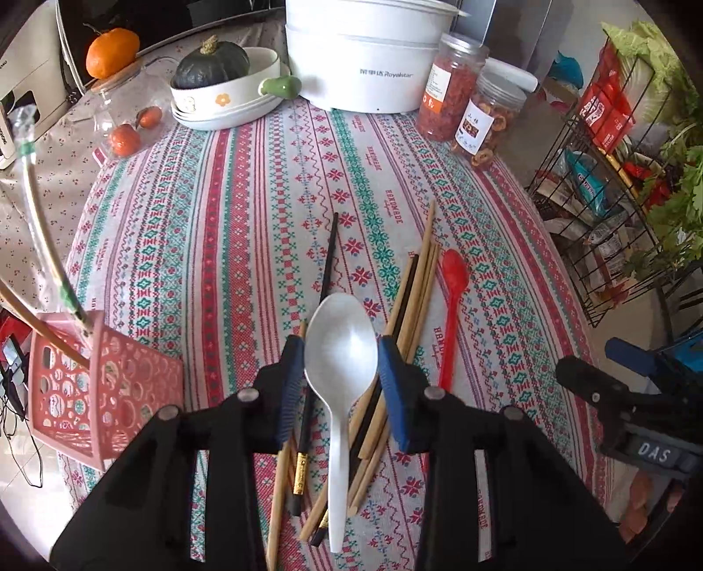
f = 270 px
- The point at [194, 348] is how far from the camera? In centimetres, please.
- 17.9 cm, roughly.
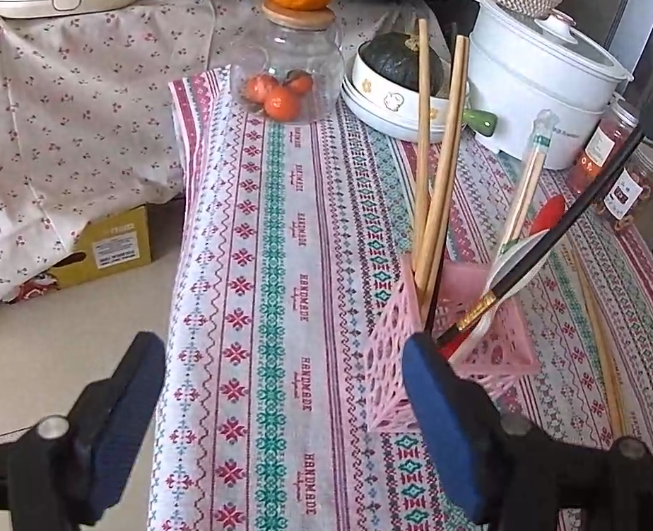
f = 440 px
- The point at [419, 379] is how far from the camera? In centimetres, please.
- 10.4 cm, roughly.
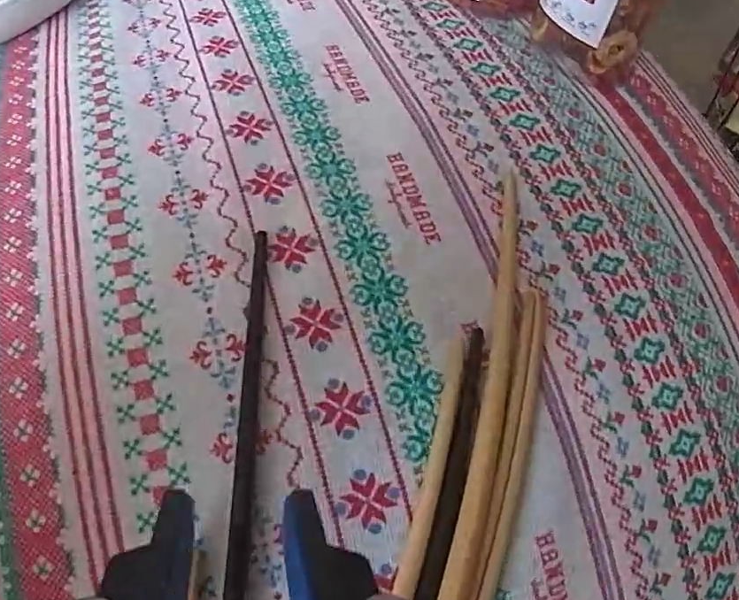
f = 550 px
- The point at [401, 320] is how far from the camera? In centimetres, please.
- 17.3 cm, roughly.
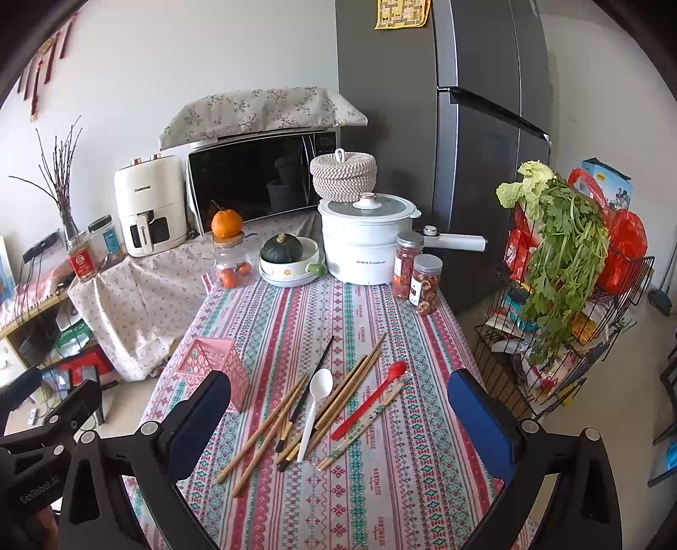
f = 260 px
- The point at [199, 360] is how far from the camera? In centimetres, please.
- 36.0 cm, roughly.
